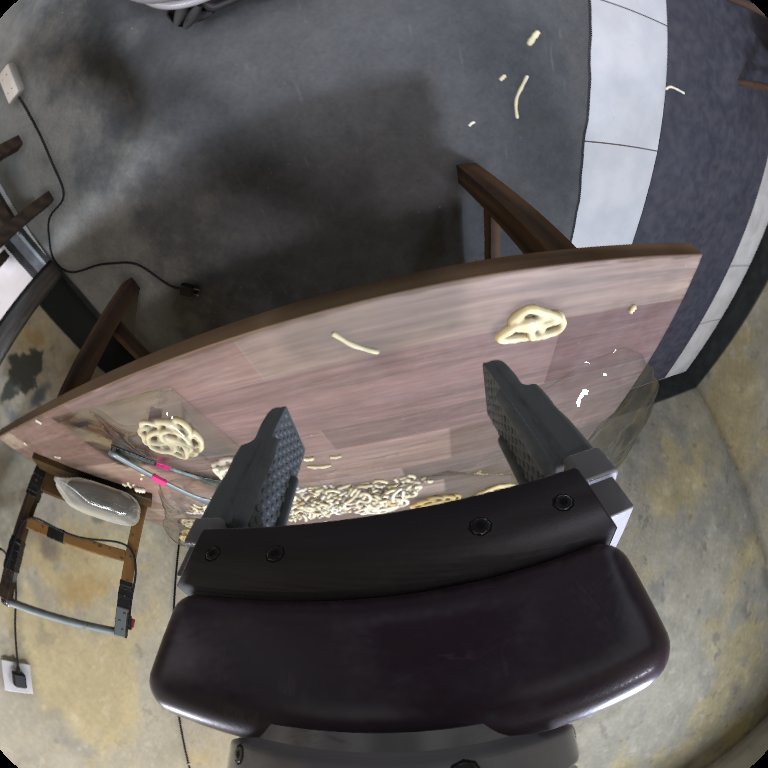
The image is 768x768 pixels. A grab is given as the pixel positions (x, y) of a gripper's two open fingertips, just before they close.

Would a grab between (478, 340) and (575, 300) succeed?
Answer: Yes

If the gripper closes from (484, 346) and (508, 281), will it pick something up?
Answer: No

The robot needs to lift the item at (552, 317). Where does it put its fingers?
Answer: [[520, 344], [544, 290]]

